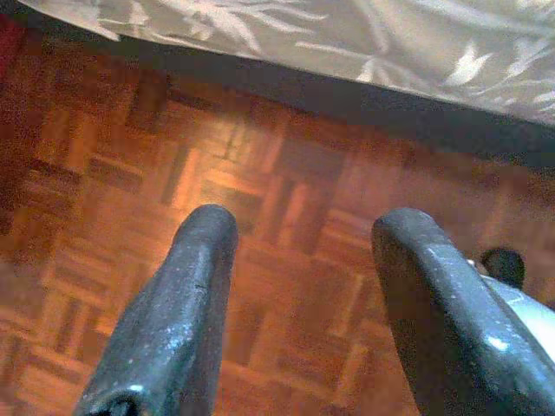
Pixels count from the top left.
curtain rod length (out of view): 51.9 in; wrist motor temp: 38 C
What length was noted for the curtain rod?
The curtain rod is noted as 51.9 in long.
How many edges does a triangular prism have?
A triangular prism has nine edges.
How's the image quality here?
Grainy and a bit soft
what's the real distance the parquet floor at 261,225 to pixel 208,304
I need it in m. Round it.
approx. 0.62 m
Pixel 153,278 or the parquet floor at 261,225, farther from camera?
the parquet floor at 261,225
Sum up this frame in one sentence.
Two dark gripper fingers point out over a reddish-brown wood-block floor, with patterned fabric along the top of the view.
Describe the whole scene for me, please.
The camera looks down past two dark, shiny gripper fingers at a wooden floor laid in a parquet pattern. A beige fabric with pale leaf shapes runs across the top, with a dark band below it. At the right edge, partly behind a finger, there's a whitish object with a black rounded end.
